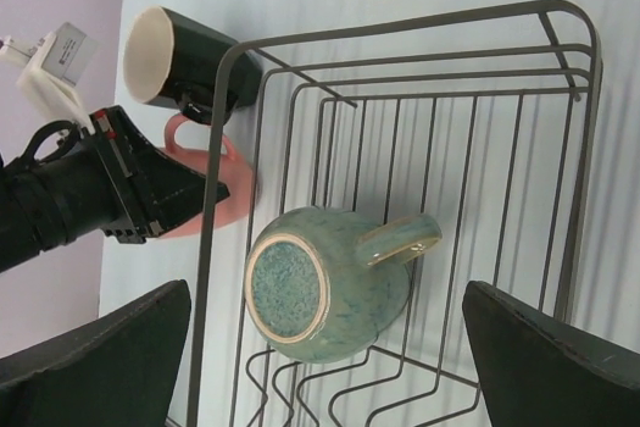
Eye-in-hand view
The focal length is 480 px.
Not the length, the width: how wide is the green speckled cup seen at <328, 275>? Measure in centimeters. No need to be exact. Looks like 11 cm.
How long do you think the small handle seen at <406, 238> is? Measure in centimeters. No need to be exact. close to 5 cm
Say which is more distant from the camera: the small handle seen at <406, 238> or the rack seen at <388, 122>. I think the rack.
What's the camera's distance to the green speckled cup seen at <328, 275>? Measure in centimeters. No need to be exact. 28 cm from the camera.
